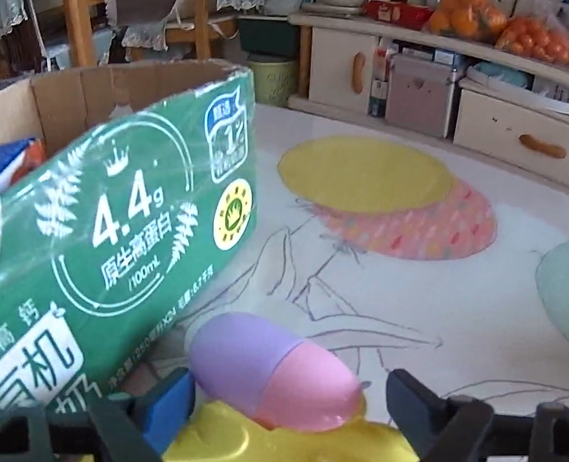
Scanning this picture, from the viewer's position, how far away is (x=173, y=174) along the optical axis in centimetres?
15.8

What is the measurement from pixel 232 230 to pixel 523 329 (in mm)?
162

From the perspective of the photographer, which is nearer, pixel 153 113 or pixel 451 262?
pixel 153 113

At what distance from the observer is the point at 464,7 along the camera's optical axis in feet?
2.997

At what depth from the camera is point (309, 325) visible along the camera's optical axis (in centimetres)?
19.2

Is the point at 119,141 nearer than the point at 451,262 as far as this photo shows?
Yes

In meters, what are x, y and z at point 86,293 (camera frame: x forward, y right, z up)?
(0.129, -0.067, -0.020)

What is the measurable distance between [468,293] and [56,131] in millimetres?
302

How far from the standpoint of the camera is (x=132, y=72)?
227mm

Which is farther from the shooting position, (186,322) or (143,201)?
(186,322)

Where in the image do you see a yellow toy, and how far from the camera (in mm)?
(288, 453), 101 mm

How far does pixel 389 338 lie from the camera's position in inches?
7.26

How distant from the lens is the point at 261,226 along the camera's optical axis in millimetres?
258

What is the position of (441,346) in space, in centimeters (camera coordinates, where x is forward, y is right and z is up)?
(17.9, 7.3, -5.2)

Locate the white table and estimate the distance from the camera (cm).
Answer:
(407, 291), 21.0 cm

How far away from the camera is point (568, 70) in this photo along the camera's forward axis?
850 millimetres

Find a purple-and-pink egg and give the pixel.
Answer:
[274,371]

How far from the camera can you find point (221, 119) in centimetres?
18.0

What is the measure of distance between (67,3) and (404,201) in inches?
60.37

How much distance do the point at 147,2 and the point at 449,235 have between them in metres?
1.506
